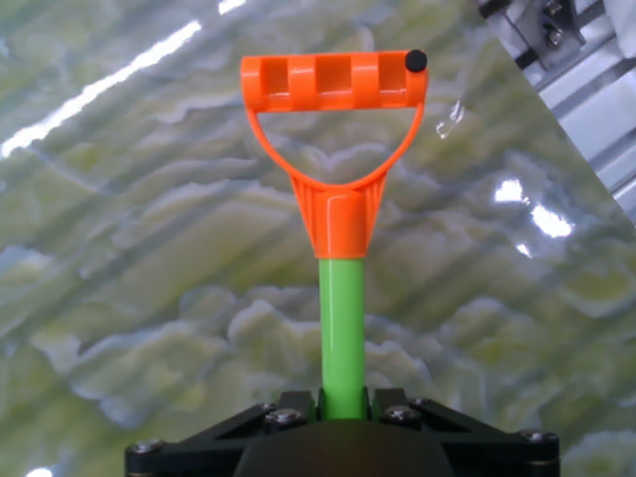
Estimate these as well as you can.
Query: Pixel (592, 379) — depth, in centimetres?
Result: 35.7 centimetres
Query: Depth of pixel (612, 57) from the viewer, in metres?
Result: 0.372 metres
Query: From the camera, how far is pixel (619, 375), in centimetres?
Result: 35.6 centimetres
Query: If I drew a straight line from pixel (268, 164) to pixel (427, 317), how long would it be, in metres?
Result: 0.135 metres
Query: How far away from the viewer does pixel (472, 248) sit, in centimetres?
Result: 36.3 centimetres
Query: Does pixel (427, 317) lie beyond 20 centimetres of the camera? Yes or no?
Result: Yes
